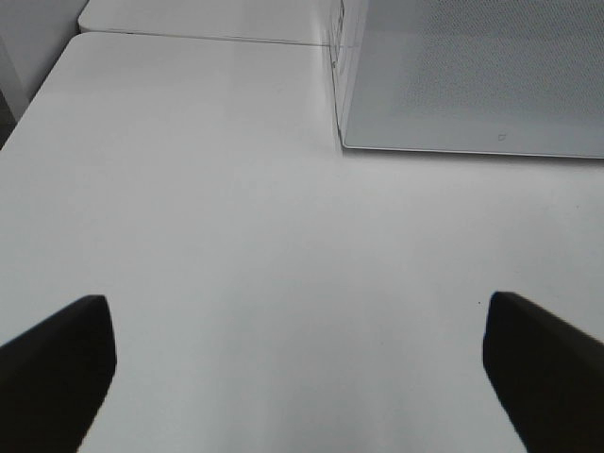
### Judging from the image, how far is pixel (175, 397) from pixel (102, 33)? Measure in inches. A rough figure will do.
22 in

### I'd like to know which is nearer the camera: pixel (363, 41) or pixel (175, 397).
pixel (175, 397)

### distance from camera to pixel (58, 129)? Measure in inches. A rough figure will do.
21 in

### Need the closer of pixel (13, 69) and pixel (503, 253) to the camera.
pixel (503, 253)

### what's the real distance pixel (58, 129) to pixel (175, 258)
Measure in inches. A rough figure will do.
9 in

